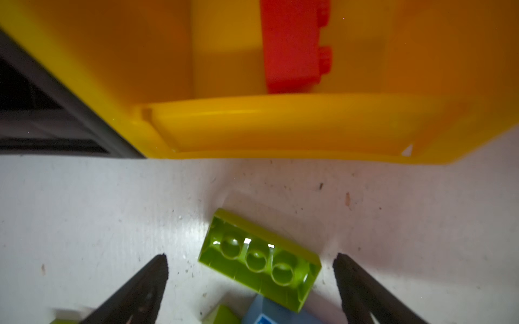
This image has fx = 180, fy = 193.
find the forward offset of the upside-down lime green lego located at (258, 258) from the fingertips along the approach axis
Roughly 10 millimetres ahead of the tips.
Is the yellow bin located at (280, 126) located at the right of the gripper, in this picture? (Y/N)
Y
